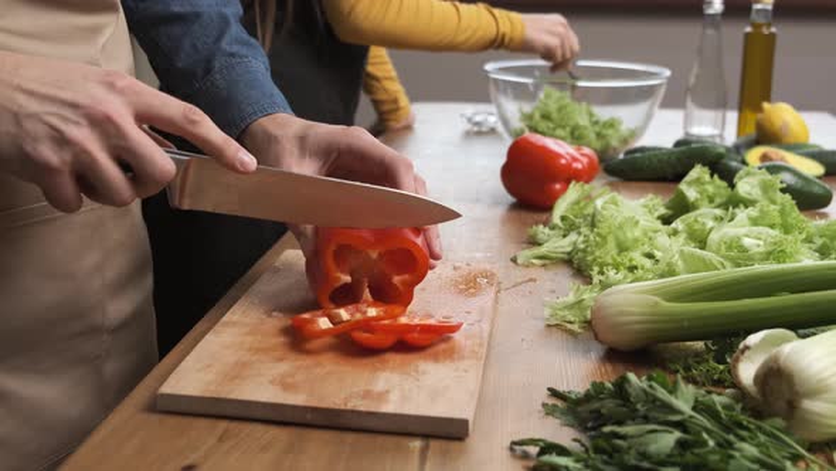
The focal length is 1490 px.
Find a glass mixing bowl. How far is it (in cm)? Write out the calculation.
Position in the image: (581, 87)
Edge pixels: (490, 87), (661, 97)
Size in the image = √((661 - 490)² + (97 - 87)²) = 171 px
Real size ≈ 19.2 cm
Depth = focal length · real size / size in the image = 1490 · 19.2 / 171 = 167.3 cm
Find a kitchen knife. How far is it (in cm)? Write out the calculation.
Position in the image: (298, 197)
Edge pixels: (170, 183), (456, 217)
Size in the image = √((456 - 170)² + (217 - 183)²) = 288 px
Real size ≈ 21.5 cm
Depth = focal length · real size / size in the image = 1490 · 21.5 / 288 = 111.2 cm
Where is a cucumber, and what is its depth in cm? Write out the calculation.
Position in the image: (663, 163)
Edge pixels: (604, 170), (724, 153)
Size in the image = √((724 - 604)² + (170 - 153)²) = 121 px
Real size ≈ 12.4 cm
Depth = focal length · real size / size in the image = 1490 · 12.4 / 121 = 152.7 cm
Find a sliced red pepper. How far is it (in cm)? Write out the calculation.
Position in the image: (367, 266)
Edge pixels: (308, 271), (428, 260)
Size in the image = √((428 - 308)² + (271 - 260)²) = 121 px
Real size ≈ 9.2 cm
Depth = focal length · real size / size in the image = 1490 · 9.2 / 121 = 113.3 cm
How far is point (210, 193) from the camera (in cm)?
110.0
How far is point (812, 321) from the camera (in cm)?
101.1
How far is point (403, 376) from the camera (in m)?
1.02
